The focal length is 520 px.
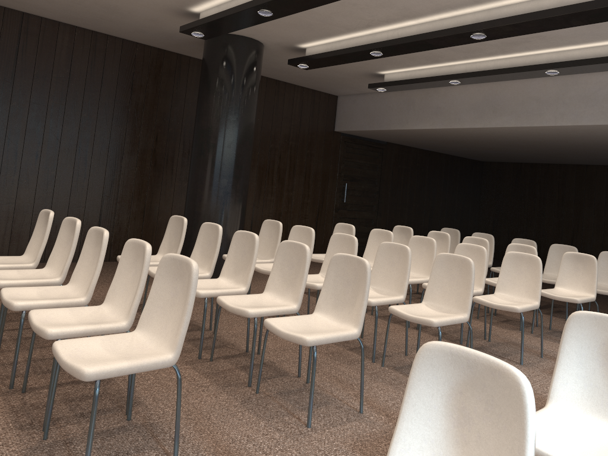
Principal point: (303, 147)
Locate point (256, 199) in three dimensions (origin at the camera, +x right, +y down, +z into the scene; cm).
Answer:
(-82, 89, 893)

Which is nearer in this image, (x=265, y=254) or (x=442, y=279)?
(x=442, y=279)

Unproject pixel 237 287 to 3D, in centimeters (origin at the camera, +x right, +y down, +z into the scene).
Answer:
(-52, 111, 412)

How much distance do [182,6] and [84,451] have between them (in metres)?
4.48

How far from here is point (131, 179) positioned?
24.6 ft

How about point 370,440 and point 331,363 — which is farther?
point 331,363

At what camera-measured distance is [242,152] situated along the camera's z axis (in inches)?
262

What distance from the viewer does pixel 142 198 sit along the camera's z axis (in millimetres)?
7617

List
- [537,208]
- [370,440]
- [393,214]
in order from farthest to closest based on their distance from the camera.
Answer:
[537,208]
[393,214]
[370,440]

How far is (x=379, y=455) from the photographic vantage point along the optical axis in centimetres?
263

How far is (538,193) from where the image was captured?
12.4 metres

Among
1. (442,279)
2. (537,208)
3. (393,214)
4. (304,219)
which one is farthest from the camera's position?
(537,208)

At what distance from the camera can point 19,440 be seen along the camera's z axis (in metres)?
2.43

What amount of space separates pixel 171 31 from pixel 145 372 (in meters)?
4.55

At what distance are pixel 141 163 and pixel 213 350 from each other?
440cm

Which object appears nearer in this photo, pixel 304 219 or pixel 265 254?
pixel 265 254

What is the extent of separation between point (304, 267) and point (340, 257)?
36cm

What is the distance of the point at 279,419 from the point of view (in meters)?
2.93

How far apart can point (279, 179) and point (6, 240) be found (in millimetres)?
4350

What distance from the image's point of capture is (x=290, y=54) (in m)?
7.37

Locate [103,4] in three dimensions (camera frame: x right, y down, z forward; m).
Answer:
(-2.30, -1.64, 5.95)

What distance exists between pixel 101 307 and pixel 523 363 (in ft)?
11.5

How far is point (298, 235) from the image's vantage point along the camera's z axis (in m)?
5.63
